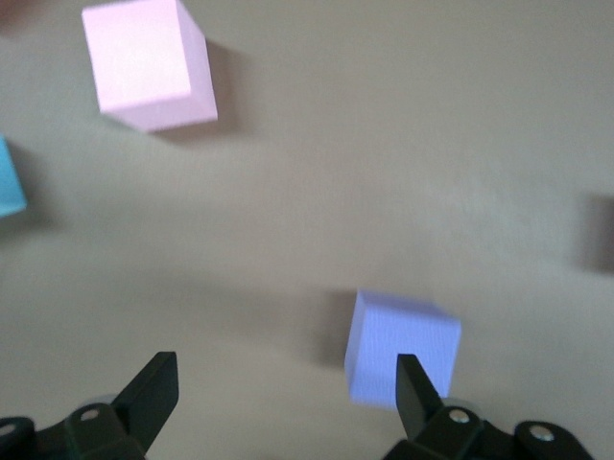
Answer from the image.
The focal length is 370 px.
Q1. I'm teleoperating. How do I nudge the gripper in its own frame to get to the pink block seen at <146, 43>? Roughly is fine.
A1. 9 cm left, 17 cm up and 8 cm forward

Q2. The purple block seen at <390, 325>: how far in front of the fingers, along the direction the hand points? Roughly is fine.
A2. 7 cm

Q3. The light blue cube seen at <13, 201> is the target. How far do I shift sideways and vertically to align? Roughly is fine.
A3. 22 cm left and 8 cm up

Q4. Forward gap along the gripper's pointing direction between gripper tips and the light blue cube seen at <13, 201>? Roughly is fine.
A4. 12 cm

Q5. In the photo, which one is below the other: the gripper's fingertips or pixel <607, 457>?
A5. pixel <607, 457>

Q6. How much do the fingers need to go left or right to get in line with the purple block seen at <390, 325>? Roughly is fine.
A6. 6 cm right

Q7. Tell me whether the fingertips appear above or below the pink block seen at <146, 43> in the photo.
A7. below

